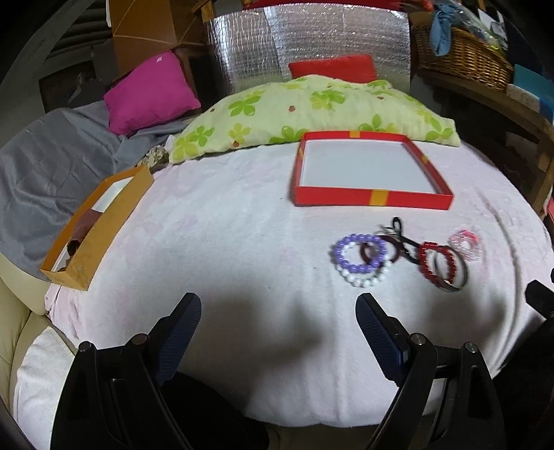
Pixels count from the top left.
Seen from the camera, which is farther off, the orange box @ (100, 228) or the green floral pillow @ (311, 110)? the green floral pillow
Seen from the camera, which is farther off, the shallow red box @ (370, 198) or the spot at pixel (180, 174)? the spot at pixel (180, 174)
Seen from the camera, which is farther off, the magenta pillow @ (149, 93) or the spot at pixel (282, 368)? the magenta pillow @ (149, 93)
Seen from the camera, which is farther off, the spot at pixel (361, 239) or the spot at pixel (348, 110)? the spot at pixel (348, 110)
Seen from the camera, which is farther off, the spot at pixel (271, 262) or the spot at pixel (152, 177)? the spot at pixel (152, 177)
